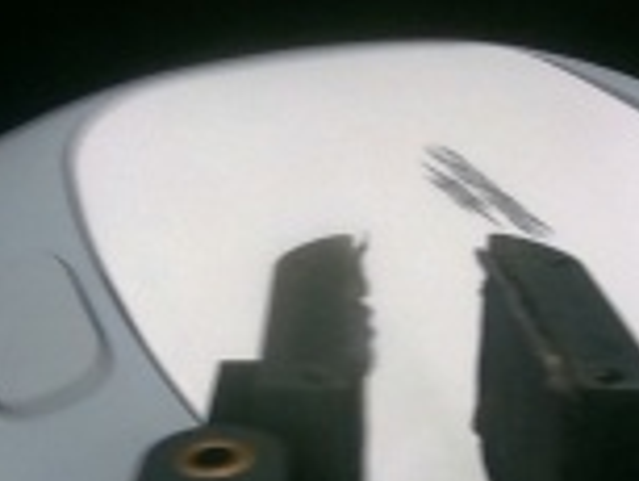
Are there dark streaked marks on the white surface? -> Yes, there are.
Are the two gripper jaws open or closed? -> The two gripper jaws are open, with a gap between them.
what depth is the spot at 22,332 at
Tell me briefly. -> I'd say 0.158 m.
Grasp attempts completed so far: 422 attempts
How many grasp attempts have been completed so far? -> A total of 422 grasp attempts have been completed so far.
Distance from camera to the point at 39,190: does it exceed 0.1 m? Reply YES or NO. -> YES
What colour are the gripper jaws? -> Dark grey or black
